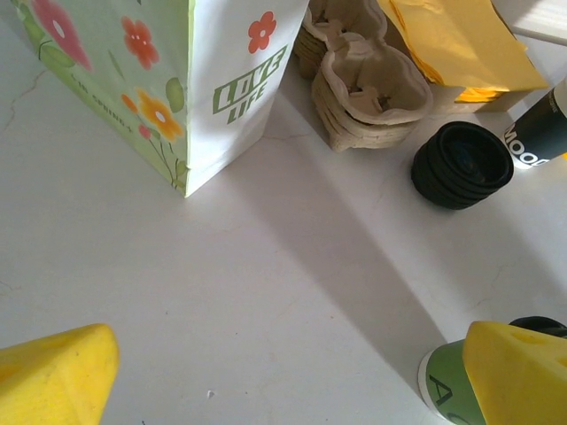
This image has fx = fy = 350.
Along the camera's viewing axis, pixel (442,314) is 13.8 inches out.
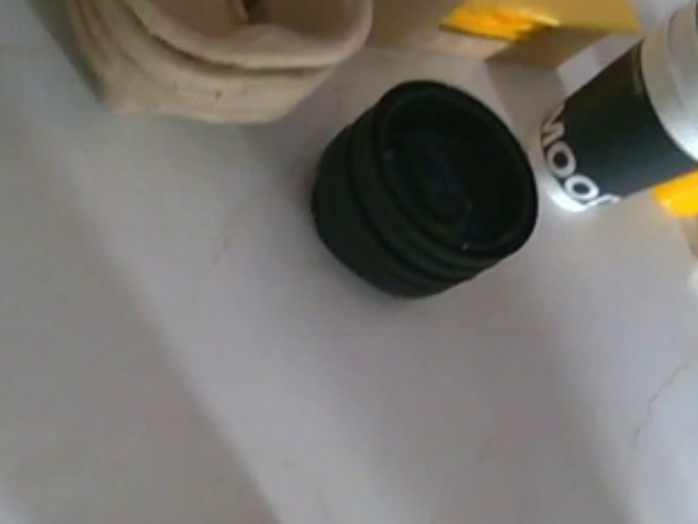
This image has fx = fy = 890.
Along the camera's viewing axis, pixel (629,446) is 19.5 inches out.
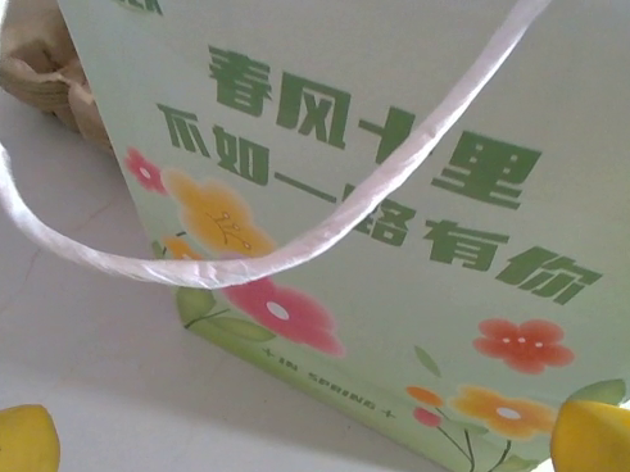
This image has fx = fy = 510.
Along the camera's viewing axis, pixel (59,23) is 17.5 inches out.
